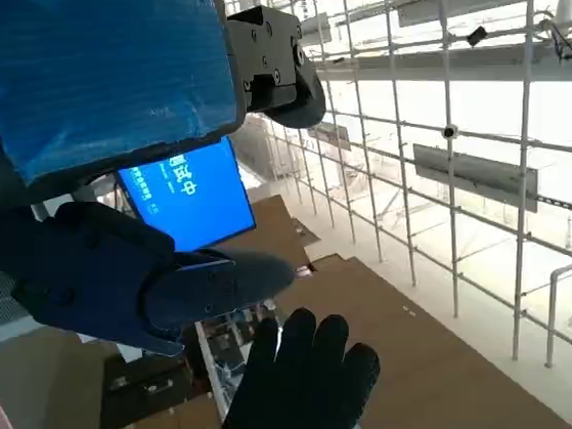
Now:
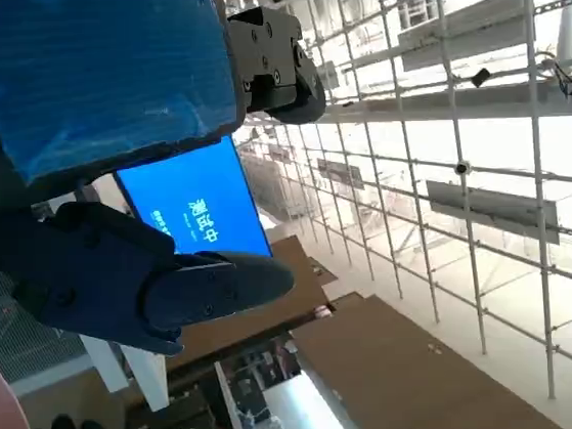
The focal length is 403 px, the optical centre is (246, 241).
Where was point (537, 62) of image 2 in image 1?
[535, 23]
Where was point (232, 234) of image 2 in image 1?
[211, 187]
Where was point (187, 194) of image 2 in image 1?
hidden
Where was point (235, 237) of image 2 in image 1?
[214, 190]
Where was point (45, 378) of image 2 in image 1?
[17, 327]
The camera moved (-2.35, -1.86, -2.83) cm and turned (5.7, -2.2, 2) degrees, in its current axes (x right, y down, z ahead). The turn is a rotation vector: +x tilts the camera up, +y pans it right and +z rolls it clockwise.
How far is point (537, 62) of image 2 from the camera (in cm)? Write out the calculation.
In image 1: (535, 23)
Lens distortion: small
Corrected for the turn = (535, 23) rotated by (-5.7, 2.2, -2) degrees = (537, 57)
Disparity in y = 57 − 62 = -5 px, too small to triangulate
Depth ≈ 228.8 cm
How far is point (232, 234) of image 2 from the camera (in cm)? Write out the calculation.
In image 1: (211, 187)
Lens distortion: small
Corrected for the turn = (211, 187) rotated by (-5.7, 2.2, -2) degrees = (226, 228)
Disparity in x = 226 − 232 = -6 px, too small to triangulate
Depth ≈ 138.8 cm
